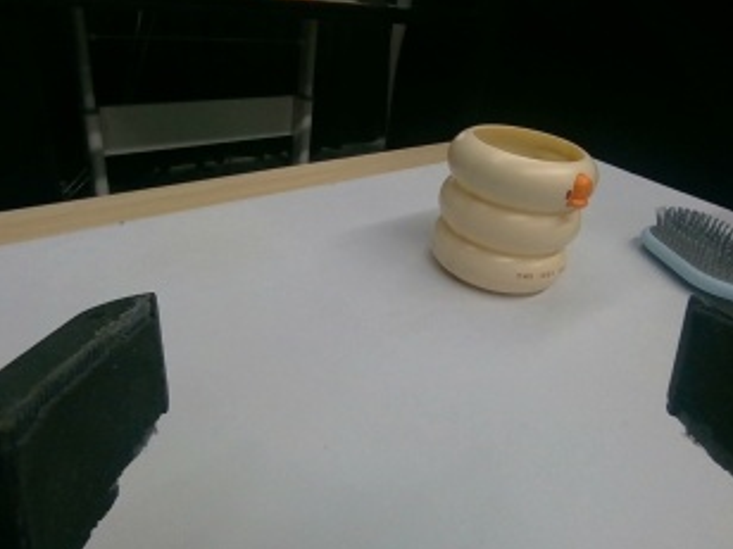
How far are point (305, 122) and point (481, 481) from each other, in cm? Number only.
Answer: 181
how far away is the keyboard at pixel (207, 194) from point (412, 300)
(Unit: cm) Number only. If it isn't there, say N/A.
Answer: N/A
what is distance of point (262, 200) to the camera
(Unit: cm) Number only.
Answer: 46
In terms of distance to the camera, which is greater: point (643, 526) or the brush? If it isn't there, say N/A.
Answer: brush
